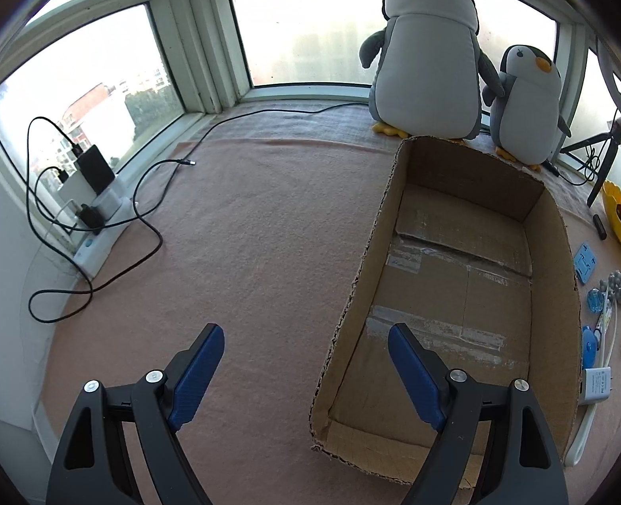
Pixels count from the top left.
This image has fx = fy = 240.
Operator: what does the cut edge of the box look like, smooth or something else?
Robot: It's rough and wavy, with the corrugation showing.
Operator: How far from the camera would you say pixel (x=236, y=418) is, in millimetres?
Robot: around 142 millimetres
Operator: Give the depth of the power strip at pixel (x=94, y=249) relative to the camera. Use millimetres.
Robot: around 228 millimetres
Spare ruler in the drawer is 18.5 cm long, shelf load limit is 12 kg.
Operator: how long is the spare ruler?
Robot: The spare ruler is 18.5 cm long.
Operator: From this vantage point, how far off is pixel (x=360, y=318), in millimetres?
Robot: around 154 millimetres
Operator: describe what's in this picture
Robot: Two gripper jaws with blue pads reach over a cloth-covered surface by some windows, with an open cardboard box, two plush penguins, black cables and small blue and white items around.
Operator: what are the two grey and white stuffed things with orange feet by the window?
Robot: They're plush penguins.
